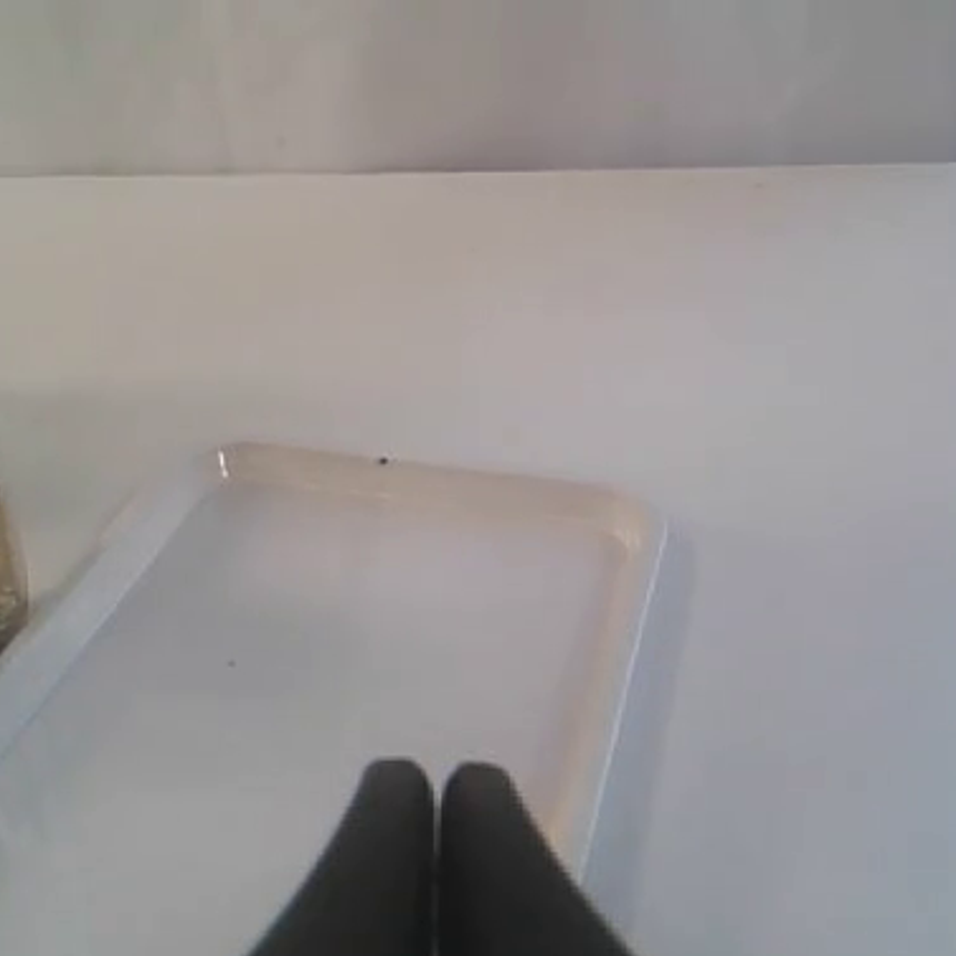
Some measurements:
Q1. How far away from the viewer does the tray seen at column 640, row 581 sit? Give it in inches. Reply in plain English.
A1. It's 14.4 in away.

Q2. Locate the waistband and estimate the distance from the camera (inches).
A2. I don't see the waistband anywhere in the frame.

